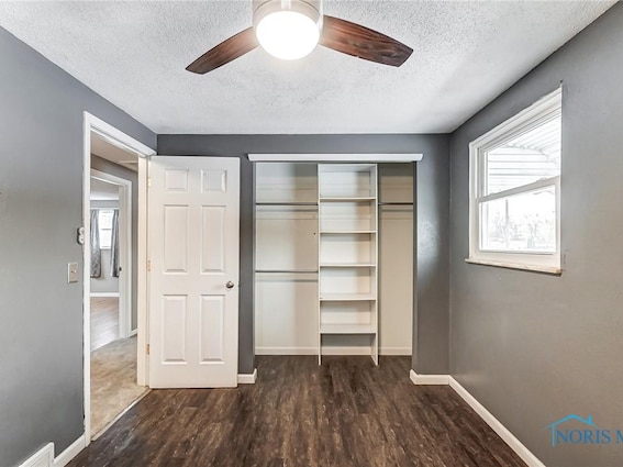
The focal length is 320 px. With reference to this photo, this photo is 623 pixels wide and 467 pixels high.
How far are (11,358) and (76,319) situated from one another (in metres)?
0.43

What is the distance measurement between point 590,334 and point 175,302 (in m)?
2.97

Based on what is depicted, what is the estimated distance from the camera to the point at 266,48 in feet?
3.81

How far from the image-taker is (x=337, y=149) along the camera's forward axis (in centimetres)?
309

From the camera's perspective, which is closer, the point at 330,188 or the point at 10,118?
the point at 10,118

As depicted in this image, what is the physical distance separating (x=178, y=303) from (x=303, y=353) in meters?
1.59

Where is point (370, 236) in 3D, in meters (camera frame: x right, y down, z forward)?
(0.69, 0.04, 3.72)

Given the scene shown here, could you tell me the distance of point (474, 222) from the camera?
2.68m

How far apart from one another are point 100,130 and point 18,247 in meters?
1.03

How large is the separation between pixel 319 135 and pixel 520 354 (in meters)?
2.38

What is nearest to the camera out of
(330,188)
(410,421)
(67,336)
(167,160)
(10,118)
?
(10,118)

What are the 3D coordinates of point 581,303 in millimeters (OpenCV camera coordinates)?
(1333, 347, 1561)

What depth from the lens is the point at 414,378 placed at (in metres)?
3.09

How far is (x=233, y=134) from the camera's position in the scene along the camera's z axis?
10.3 feet

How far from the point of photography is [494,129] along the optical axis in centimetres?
230

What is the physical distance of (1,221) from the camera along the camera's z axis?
157cm

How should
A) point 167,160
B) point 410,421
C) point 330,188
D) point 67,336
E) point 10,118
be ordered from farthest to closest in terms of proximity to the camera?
point 330,188, point 167,160, point 410,421, point 67,336, point 10,118

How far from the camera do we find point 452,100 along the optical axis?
233 cm

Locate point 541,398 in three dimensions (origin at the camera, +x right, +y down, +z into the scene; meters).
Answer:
(1.33, 0.95, 1.84)

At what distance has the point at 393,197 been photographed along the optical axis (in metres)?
3.71

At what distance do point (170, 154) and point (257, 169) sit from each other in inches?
37.4

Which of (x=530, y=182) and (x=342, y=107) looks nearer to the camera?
(x=530, y=182)
